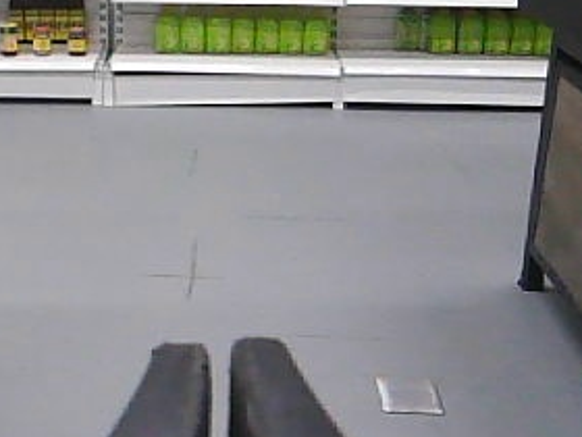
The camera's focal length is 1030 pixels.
<question>Looking at this photo, is the spot at x=7, y=213 farther from the camera than the spot at x=67, y=40? (yes/no)</question>
<answer>no</answer>
<question>Judge whether the spot at x=545, y=325 lies more than 4 meters away from the camera. (yes/no)</question>
<answer>no</answer>
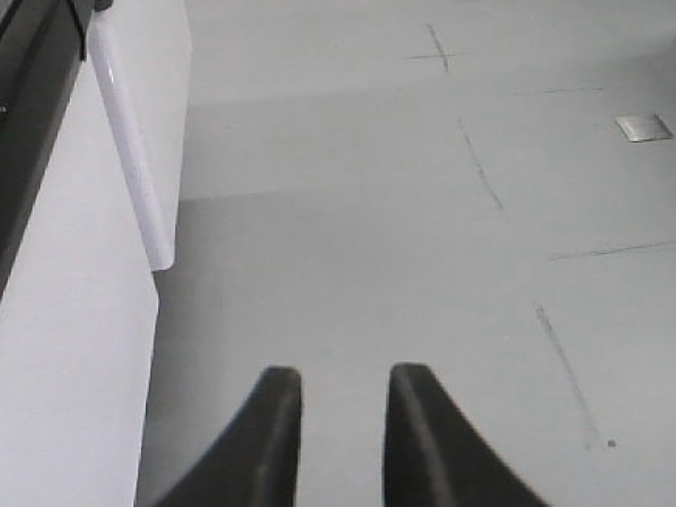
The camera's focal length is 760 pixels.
<question>Looking at this photo, is the white chest freezer at pixel x=61, y=354 farther from the camera than the spot at x=303, y=290? (yes/no)</question>
<answer>no</answer>
<question>Judge whether the spot at x=194, y=439 lies more than 0.92 meters away from the camera. (yes/no)</question>
<answer>yes</answer>
